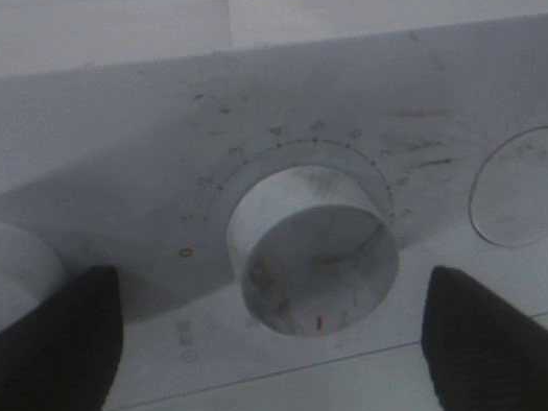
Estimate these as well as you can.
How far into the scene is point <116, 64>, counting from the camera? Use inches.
Around 4.0in.

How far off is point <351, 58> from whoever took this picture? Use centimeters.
Close to 11.2cm.

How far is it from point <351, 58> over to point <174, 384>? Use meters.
Best guess: 0.099m.

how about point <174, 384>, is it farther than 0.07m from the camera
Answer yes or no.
Yes

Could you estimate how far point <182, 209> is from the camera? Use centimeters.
12.0cm from the camera.

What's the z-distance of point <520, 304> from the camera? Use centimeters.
It's 16.2cm away.

